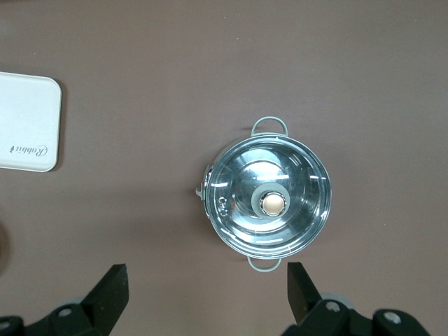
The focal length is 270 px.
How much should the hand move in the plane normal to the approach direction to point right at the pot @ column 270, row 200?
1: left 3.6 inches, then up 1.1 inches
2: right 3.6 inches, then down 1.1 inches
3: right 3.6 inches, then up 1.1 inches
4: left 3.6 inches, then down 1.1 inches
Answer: 2
